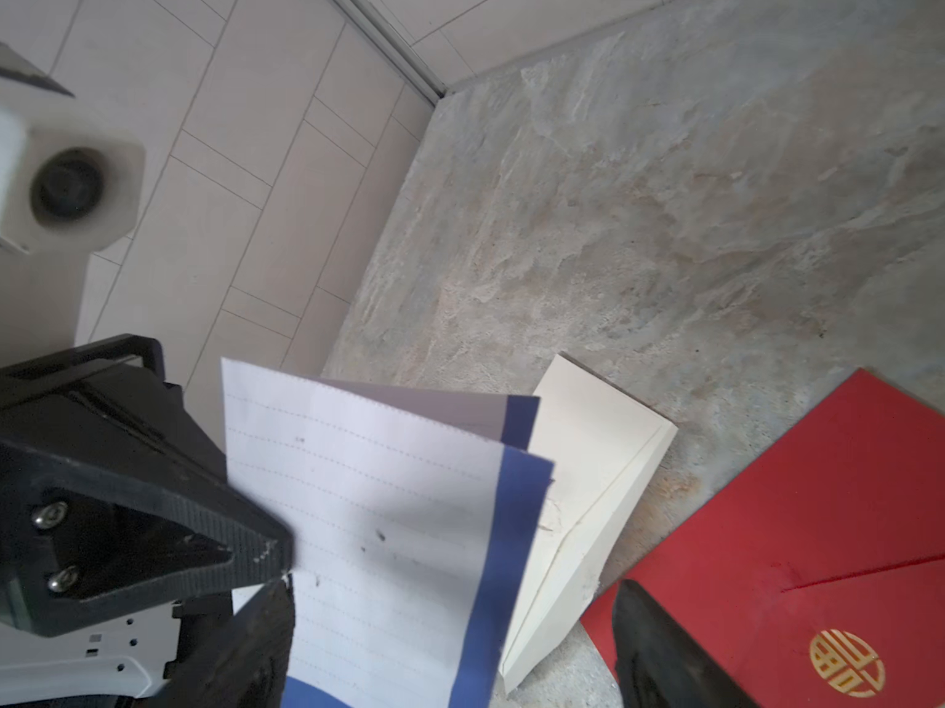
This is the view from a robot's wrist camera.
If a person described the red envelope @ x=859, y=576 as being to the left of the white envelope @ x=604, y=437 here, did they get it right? No
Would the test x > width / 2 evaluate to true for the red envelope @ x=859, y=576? Yes
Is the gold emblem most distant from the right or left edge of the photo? Left
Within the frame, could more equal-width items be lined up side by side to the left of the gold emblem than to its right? Yes
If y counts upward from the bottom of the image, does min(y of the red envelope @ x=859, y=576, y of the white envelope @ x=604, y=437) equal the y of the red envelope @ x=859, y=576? Yes
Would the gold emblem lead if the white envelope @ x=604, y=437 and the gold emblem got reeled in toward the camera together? Yes
